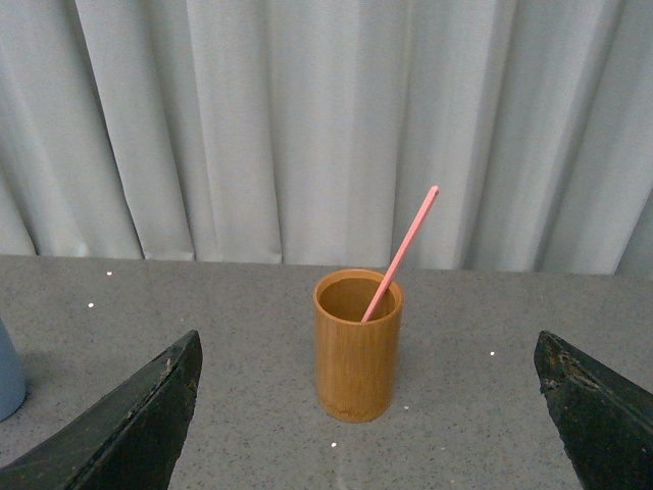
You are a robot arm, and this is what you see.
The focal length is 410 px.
The horizontal and vertical correction to target the blue cup is 320 mm to the left and 242 mm down.
The forward offset of the blue cup from the gripper's fingertips along the tool axis is 204 mm.
